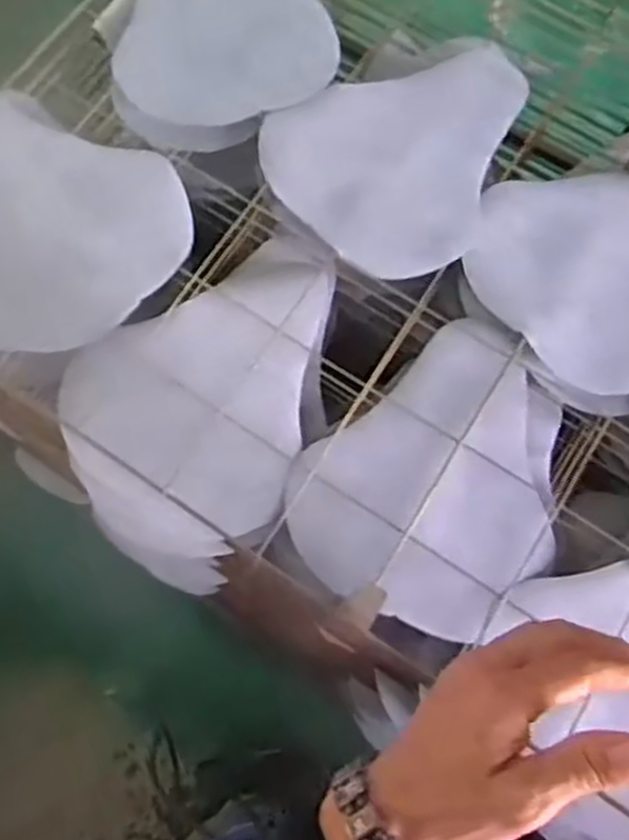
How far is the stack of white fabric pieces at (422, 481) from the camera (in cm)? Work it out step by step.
Endpoints: (335, 594), (550, 399)
True span ≈ 26.7 cm
Apparent span = √((550 − 335)² + (594 − 399)²) = 290 px
Focal length ≈ 790 px
Depth = focal length × true span ÷ apparent span = 790 × 26.7 ÷ 290 = 72.7 cm
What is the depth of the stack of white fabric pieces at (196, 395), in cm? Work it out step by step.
Endpoints: (205, 291), (205, 595)
True span ≈ 29.4 cm
Apparent span = 595 − 291 = 304 px
Depth = focal length × true span ÷ apparent span = 790 × 29.4 ÷ 304 = 76.4 cm
